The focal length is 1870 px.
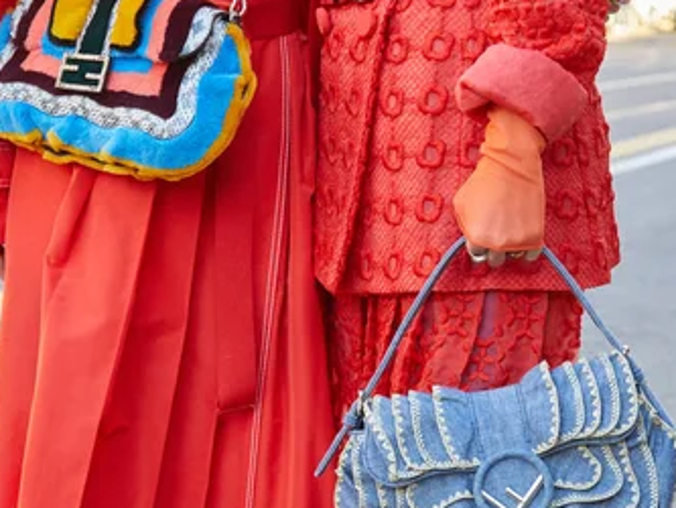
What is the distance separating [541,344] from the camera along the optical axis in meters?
2.14

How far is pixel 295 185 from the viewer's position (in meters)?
2.29

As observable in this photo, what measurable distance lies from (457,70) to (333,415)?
0.45 m

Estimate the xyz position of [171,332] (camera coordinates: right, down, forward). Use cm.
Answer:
(-20, 9, 225)

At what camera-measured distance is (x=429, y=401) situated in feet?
6.78

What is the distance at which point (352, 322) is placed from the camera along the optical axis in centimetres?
226

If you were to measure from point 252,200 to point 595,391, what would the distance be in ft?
1.62

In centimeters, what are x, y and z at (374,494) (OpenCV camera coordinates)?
(4, 26, 206)

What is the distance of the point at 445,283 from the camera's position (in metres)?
2.13

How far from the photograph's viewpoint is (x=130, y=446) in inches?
88.7

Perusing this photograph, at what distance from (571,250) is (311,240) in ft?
1.08

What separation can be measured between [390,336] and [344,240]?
0.41 ft

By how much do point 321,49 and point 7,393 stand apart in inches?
22.6

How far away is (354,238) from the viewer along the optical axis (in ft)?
7.28

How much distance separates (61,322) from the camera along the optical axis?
2224 mm

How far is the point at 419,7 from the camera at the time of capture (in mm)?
2173

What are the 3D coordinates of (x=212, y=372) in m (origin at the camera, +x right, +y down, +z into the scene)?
(-0.15, 0.14, 2.27)

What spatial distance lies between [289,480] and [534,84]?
565 mm
